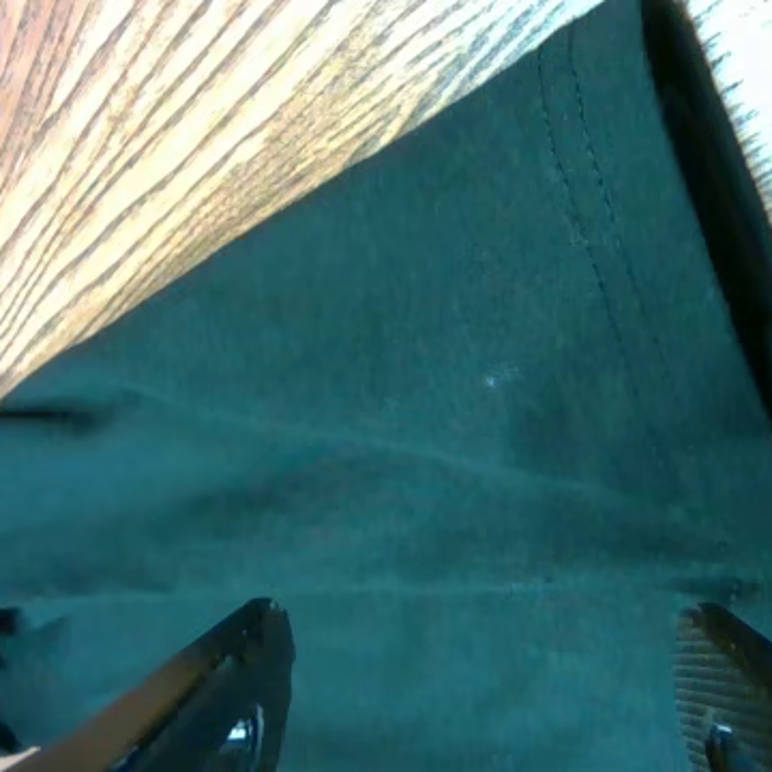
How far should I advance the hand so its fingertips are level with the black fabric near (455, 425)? about 74 millimeters
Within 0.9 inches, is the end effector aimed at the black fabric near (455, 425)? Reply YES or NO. YES
